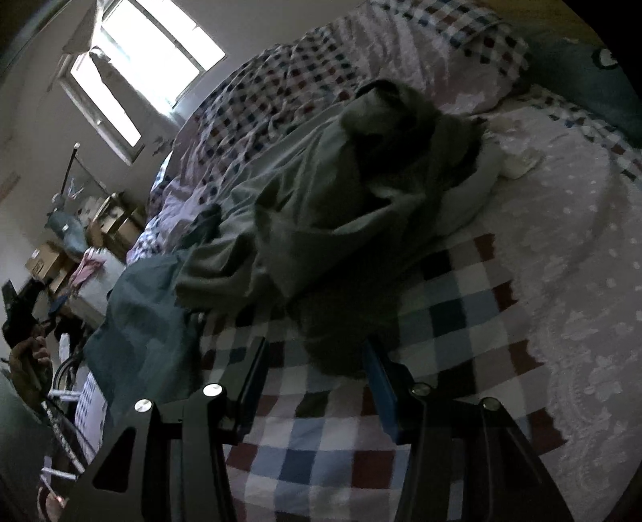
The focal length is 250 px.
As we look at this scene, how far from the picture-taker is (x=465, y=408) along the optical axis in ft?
0.221

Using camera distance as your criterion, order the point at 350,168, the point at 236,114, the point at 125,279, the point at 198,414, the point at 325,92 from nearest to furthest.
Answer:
1. the point at 198,414
2. the point at 350,168
3. the point at 125,279
4. the point at 325,92
5. the point at 236,114

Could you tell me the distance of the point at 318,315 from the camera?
14.2 centimetres

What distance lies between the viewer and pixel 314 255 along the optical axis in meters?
0.128

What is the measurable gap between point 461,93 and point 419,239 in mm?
410

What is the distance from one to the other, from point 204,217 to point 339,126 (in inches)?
14.07

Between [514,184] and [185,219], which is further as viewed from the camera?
[185,219]

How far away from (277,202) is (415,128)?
0.412ft

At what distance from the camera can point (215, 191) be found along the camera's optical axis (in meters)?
0.589

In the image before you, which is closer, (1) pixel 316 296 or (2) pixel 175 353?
(1) pixel 316 296

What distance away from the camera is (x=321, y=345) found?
147mm

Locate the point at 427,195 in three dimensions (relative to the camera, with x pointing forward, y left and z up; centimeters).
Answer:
(15.0, -7.6, 5.7)

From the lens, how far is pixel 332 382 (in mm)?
169

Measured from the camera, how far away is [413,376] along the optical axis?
14.1 centimetres

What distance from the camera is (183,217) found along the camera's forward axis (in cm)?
61.4

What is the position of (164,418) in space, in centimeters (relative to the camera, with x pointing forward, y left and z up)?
(6.3, 5.2, -4.8)

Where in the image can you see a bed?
[562,240]

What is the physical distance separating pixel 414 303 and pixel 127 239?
1692 mm
